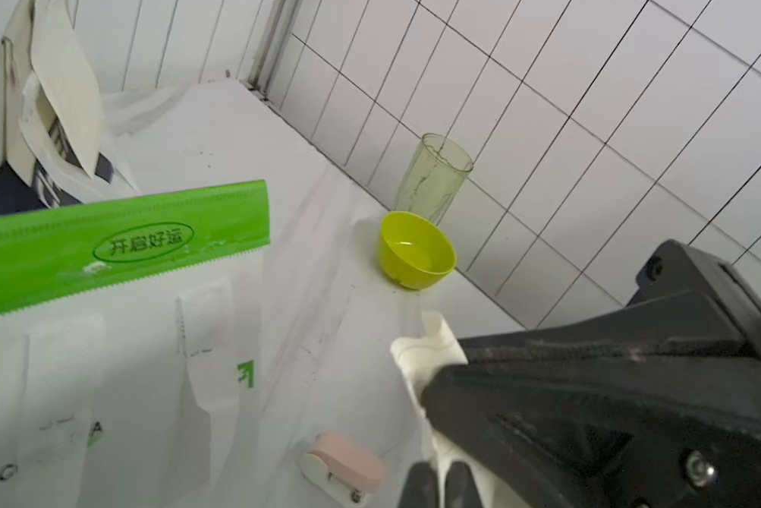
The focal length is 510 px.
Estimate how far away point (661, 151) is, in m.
0.68
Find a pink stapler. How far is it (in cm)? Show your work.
Position in the image: (340, 466)
Opposite edges: (313, 445), (372, 492)
Apparent size = sqrt((372 - 313)**2 + (492 - 445)**2) = 75 px
True size ~ 6.1 cm
Depth = focal length * true size / apparent size = 510 * 6.1 / 75 = 41.5 cm
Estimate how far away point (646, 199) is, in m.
0.70
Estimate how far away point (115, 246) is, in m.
0.20
